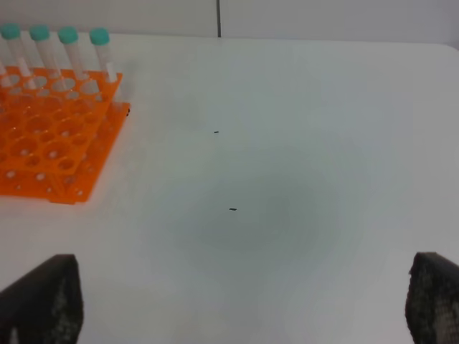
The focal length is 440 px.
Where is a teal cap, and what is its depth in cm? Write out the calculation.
Pixel: (99, 36)
Endpoints: (90, 36), (108, 36)
Size in the image = 108 - 90 = 18 px
Physical size ≈ 2.0 cm
Distance = focal length · physical size / size in the image = 440 · 2.0 / 18 = 48.9 cm
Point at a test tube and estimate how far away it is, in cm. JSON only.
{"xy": [10, 30], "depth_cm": 49.3}
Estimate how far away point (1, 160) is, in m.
0.455
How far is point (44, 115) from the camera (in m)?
0.495
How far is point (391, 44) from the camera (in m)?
0.679
